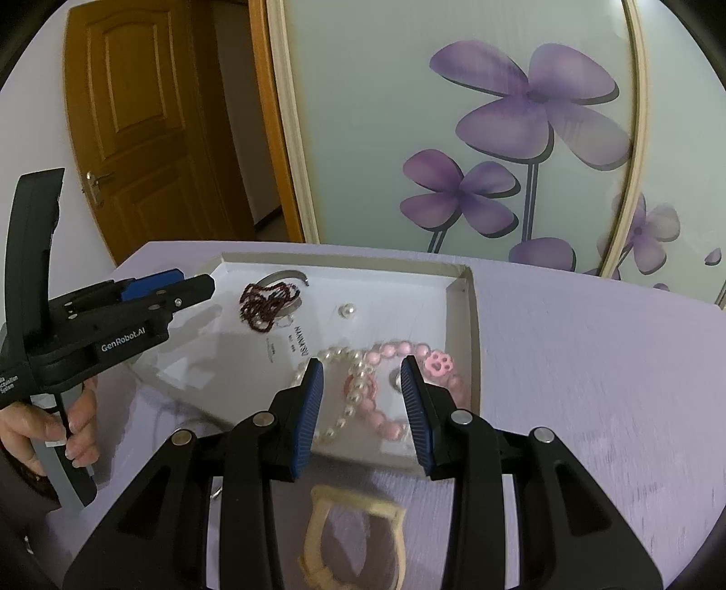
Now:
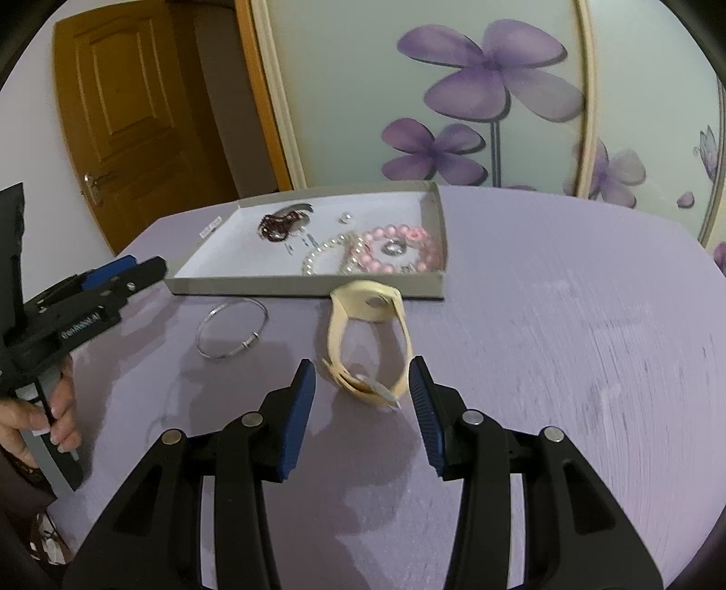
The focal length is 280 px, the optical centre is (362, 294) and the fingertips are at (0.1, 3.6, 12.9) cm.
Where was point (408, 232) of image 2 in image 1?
[428, 357]
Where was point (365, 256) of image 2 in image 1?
[367, 400]
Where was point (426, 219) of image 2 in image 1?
[452, 321]
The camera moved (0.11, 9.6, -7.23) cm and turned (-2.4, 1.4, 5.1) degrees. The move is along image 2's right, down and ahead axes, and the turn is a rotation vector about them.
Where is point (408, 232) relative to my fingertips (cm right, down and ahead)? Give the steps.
Match in image 1: (428, 357)
Lens distortion: small
Without the rotation = (428, 357) rotated by (2.4, -1.4, -5.1) degrees = (425, 339)
Parallax in y = 339 - 232 = 107 px
Pixels from centre = 339 - 294 = 45 px
Depth = (focal length · move down - pixels from centre · move ahead) / parallax = (280 · 9.6 - 45 · (-7.23)) / 107 = (2688 - (-325.35)) / 107 = 3013.35 / 107 = 28.2 cm
Right of the camera ≈ 4.8 cm
Down from the camera ≈ -6.5 cm
Offset = (right, down, depth) - fingertips = (4.8, -6.5, 28.2) - (0.1, 3.6, 12.9) = (4.7, -10.1, 15.3) cm
Between the fingers? no
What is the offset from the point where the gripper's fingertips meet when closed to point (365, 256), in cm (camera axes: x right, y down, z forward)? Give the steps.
Match in image 1: (367, 400)
Lens distortion: small
Without the rotation = (367, 400) rotated by (2.4, -1.4, -5.1) degrees = (369, 386)
Parallax in y = 386 - 256 = 130 px
Pixels from centre = 386 - 294 = 92 px
Depth = (focal length · move down - pixels from centre · move ahead) / parallax = (280 · 9.6 - 92 · (-7.23)) / 130 = (2688 - (-665.16)) / 130 = 3353.16 / 130 = 25.8 cm
Right of the camera = (x - centre x) · depth / focal length = (365 - 362) · 25.8 / 280 = 0.3 cm
Down from the camera = (y - centre y) · depth / focal length = (256 - 294) · 25.8 / 280 = -3.5 cm
Offset = (right, down, depth) - fingertips = (0.3, -3.5, 25.8) - (0.1, 3.6, 12.9) = (0.2, -7.1, 12.9) cm
Between the fingers? no
